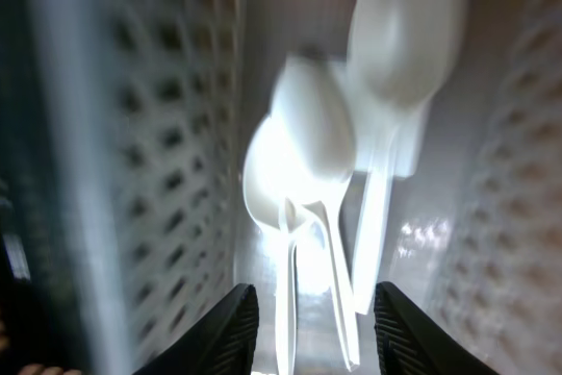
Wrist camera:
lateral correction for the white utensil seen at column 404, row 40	right
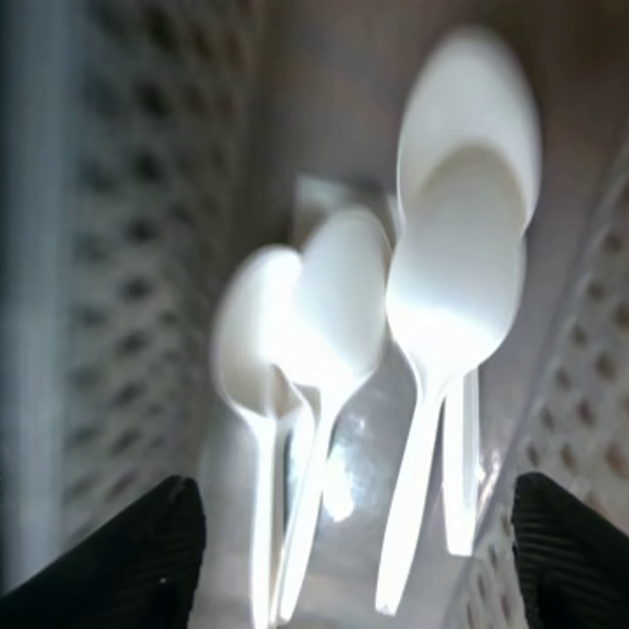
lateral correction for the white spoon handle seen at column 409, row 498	right
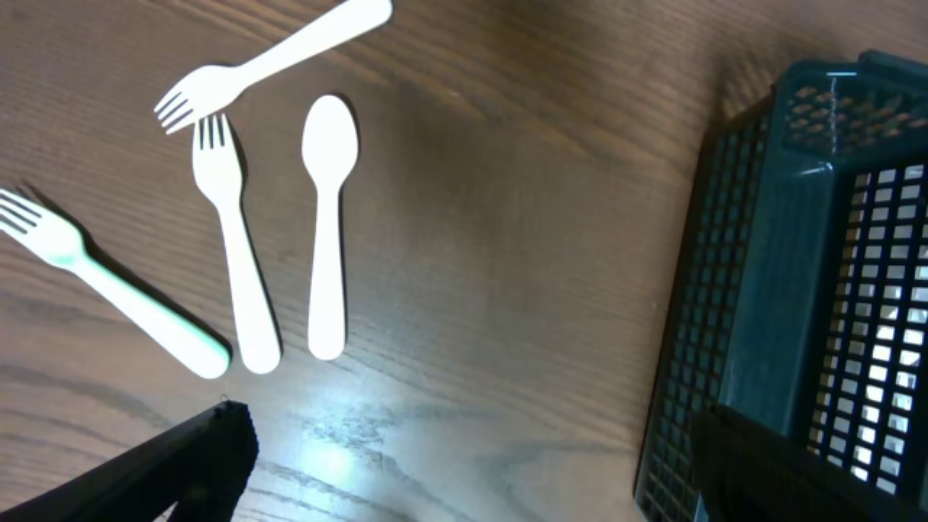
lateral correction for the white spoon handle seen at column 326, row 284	left
